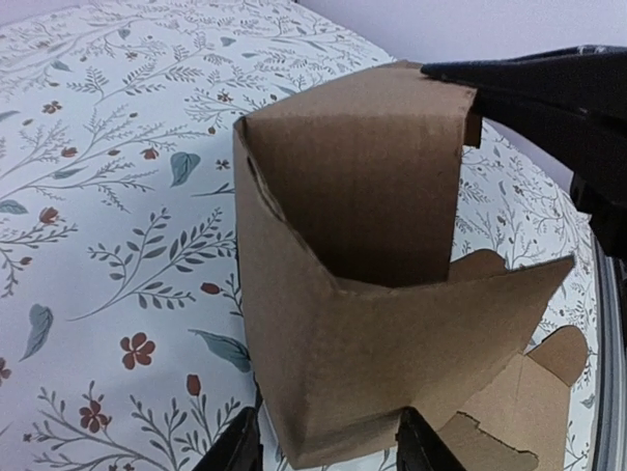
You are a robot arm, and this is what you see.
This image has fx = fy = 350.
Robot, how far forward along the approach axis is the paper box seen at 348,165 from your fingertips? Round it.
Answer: 0.02 m
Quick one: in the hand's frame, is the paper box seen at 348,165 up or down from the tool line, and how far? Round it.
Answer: 0.07 m up
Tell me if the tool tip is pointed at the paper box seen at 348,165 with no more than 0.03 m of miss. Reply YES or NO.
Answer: NO
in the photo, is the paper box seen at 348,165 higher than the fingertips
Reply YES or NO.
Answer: YES
